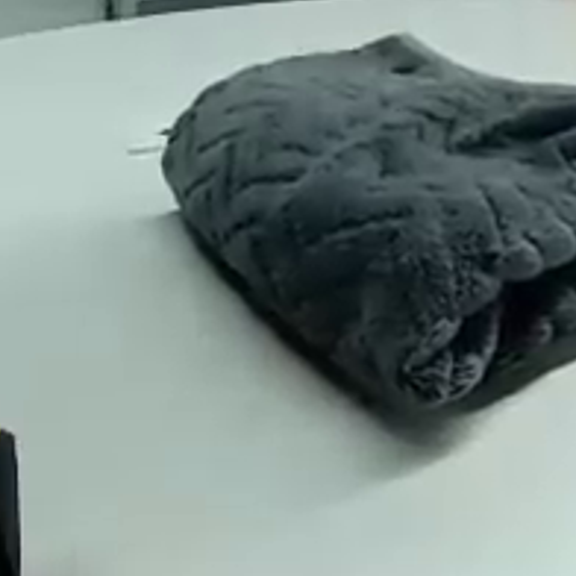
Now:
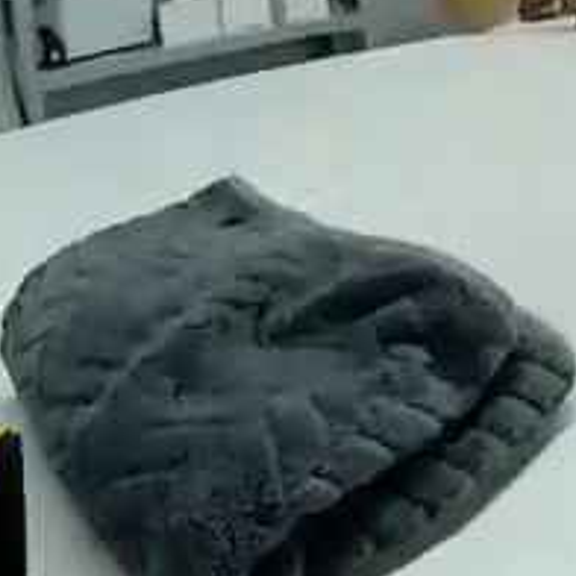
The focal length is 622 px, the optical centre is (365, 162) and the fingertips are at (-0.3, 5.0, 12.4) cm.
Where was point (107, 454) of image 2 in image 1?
[319, 213]
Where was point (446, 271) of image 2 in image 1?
out of view
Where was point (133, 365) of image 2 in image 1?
[335, 152]
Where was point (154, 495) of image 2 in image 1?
[379, 240]
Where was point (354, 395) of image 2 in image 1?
[548, 188]
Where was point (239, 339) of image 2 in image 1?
[432, 145]
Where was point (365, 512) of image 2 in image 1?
[547, 299]
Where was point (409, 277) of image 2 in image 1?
out of view
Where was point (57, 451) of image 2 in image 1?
[243, 228]
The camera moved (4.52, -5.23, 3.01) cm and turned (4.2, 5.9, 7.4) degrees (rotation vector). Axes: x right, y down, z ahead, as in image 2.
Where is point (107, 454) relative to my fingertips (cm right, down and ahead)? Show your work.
In image 1: (319, 213)
Lens distortion: too large to triangulate
Estimated depth ≈ 15.4 cm
Right of the camera ≈ -7.4 cm
Down from the camera ≈ 8.4 cm
Offset = (right, down, depth) - fingertips = (-7.4, 8.4, 15.4) - (-0.3, 5.0, 12.4) = (-7.1, 3.4, 3.0) cm
Would closing now pinch that exact spot? no
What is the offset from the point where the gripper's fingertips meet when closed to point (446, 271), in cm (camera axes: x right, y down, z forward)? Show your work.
In image 1: out of view, so can't triangulate
Estimated depth ≈ 21.0 cm
Right of the camera = (x - centre x) · depth / focal length = (446 - 365) · 21.0 / 622 = 2.7 cm
Down from the camera = (y - centre y) · depth / focal length = (271 - 162) · 21.0 / 622 = 3.7 cm
Offset = (right, down, depth) - fingertips = (2.7, 3.7, 21.0) - (-0.3, 5.0, 12.4) = (3.0, -1.3, 8.6) cm
Would closing now pinch that exact spot? no
